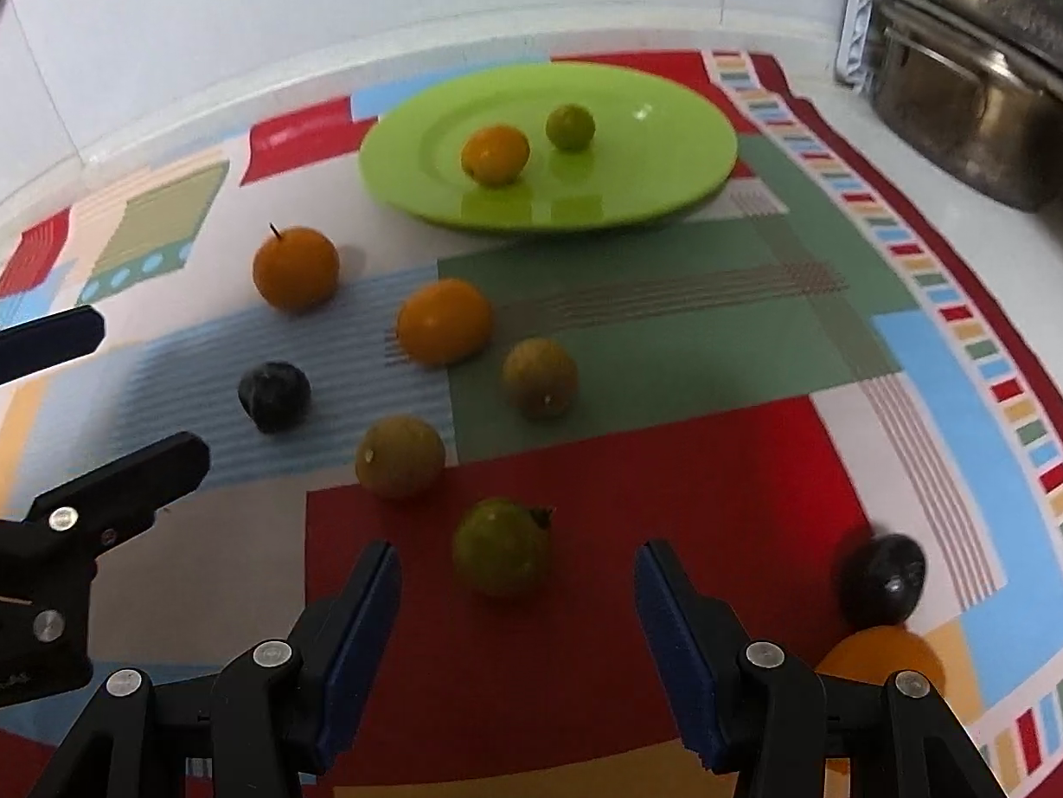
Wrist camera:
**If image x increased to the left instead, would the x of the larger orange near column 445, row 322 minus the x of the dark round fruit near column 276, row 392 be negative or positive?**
Negative

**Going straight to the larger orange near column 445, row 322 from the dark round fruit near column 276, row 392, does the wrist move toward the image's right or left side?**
Right

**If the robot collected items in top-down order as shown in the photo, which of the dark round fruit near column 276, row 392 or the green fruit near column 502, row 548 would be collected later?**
The green fruit

